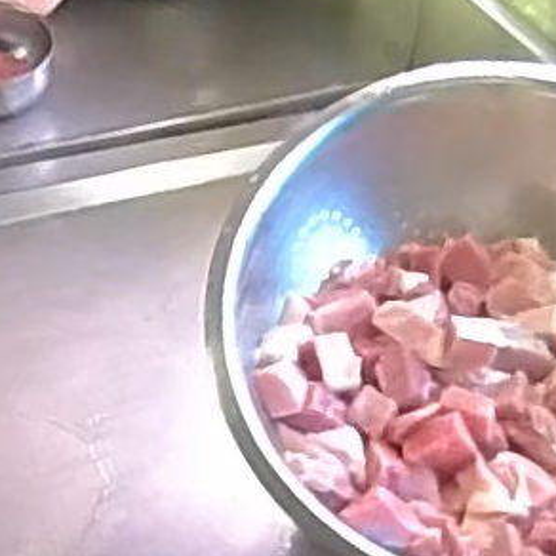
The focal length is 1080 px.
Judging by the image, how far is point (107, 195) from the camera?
1069 mm

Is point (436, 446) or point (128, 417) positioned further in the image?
point (128, 417)

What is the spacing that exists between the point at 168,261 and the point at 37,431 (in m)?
0.220

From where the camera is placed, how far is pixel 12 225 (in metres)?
1.035

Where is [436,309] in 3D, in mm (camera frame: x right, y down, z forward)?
(109, 22, 737)

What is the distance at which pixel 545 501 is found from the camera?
65.3 cm

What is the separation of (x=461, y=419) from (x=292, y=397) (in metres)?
0.108

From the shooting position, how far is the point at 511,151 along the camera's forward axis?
2.418ft

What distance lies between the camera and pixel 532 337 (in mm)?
723

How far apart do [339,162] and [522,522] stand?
27.2 cm

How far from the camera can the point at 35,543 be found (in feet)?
2.476

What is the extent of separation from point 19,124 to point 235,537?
0.518m

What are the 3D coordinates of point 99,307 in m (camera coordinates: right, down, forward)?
(-0.153, 0.025, 0.937)

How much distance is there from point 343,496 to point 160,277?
1.230ft

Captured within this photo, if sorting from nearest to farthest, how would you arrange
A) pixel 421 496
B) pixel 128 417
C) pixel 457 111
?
1. pixel 421 496
2. pixel 457 111
3. pixel 128 417

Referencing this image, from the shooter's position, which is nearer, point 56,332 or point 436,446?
point 436,446

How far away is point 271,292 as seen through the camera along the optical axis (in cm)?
74.1

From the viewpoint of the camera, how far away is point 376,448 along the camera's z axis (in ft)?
2.246

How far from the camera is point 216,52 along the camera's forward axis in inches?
52.46

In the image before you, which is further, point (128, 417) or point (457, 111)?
point (128, 417)

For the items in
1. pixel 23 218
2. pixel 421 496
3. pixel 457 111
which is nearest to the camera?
pixel 421 496

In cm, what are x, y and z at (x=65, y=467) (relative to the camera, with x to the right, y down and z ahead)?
(-15.6, 13.9, 80.1)
